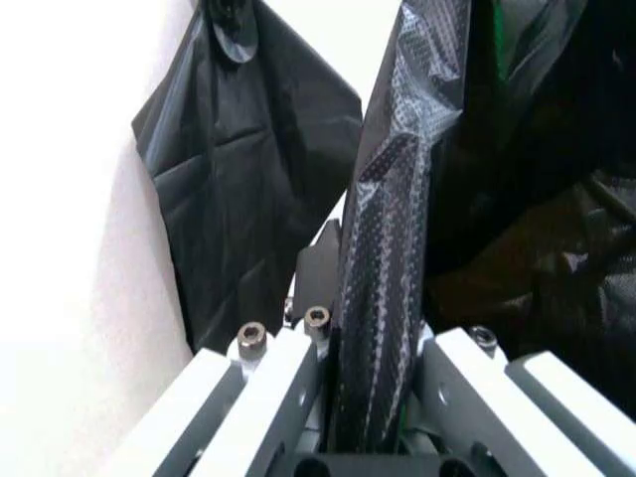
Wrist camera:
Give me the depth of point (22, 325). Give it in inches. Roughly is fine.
11 inches
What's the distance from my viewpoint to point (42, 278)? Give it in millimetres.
273 millimetres
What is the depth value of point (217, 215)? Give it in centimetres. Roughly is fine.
36 centimetres
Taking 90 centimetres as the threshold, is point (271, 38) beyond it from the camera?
nope
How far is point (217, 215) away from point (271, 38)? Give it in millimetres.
166 millimetres
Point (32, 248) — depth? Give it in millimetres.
268 millimetres
